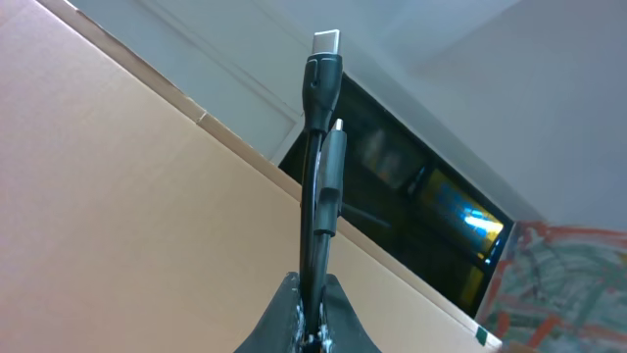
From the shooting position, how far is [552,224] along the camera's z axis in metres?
2.941

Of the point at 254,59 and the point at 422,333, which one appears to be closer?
the point at 422,333

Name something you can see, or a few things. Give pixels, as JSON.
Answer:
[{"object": "thin black cords", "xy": [309, 237]}]

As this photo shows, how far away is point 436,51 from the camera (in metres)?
2.159

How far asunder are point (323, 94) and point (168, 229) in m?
0.594

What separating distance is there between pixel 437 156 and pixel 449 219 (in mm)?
626

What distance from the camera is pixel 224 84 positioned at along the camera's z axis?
228.3 cm

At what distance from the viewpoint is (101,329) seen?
1.826 feet

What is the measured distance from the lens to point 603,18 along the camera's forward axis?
5.250 ft

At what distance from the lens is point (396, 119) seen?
2.944m

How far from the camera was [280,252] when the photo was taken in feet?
2.306

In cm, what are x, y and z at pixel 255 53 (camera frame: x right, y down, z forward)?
(-43.8, -92.3, 236.0)

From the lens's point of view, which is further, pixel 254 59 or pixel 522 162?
pixel 522 162

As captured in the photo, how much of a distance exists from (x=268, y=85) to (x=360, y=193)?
1.197 m

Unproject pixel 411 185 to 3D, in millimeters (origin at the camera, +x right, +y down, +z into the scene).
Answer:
(922, 78, 2989)

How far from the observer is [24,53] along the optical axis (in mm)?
536

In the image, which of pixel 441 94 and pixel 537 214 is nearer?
pixel 441 94

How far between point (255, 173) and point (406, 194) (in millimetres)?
2480
